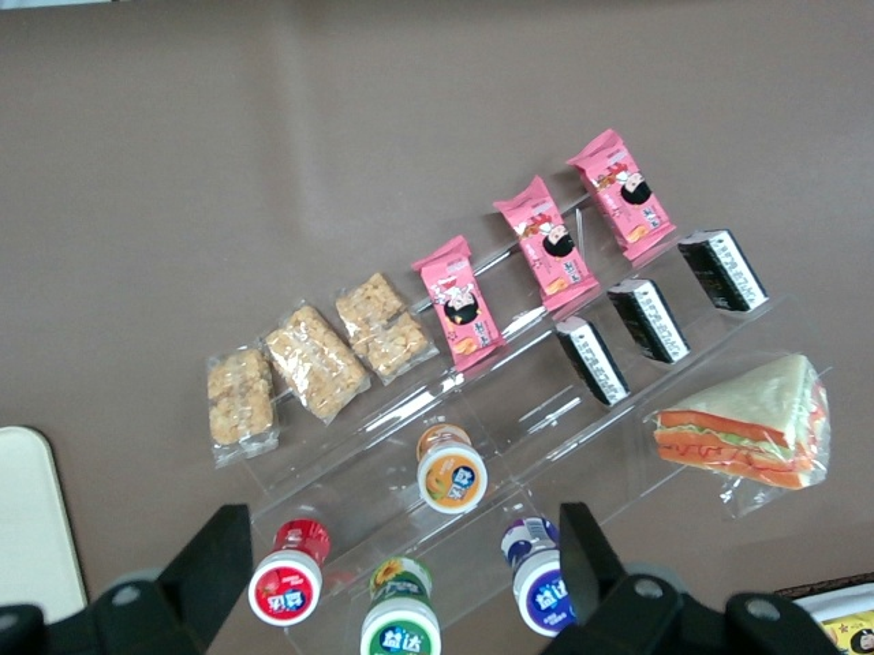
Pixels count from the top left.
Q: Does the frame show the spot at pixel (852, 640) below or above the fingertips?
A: Below
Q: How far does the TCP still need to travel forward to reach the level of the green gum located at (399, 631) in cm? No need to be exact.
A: Roughly 18 cm
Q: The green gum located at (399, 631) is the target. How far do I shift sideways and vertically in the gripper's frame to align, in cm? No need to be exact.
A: Left 2 cm / down 18 cm
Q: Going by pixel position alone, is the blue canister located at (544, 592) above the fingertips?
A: No
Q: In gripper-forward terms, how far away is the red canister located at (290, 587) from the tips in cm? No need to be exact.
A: Roughly 23 cm
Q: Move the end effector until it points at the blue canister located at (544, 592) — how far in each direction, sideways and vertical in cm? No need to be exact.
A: Right 8 cm / down 16 cm
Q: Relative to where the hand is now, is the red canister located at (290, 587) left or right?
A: Left
